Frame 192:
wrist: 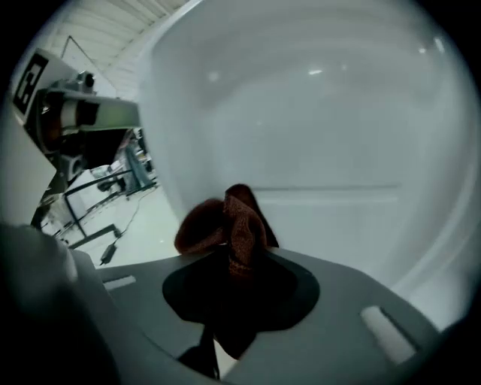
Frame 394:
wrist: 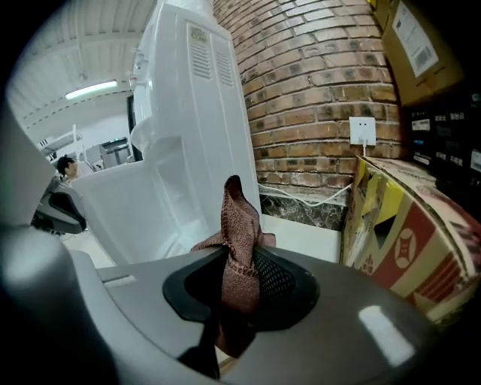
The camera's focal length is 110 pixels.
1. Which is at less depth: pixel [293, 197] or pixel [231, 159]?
pixel [231, 159]
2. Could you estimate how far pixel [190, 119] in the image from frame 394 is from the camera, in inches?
7.6
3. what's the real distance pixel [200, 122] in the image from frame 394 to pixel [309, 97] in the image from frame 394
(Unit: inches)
14.7
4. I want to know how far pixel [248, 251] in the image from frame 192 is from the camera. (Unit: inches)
3.5
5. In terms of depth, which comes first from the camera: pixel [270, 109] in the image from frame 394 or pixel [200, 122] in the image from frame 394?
pixel [200, 122] in the image from frame 394
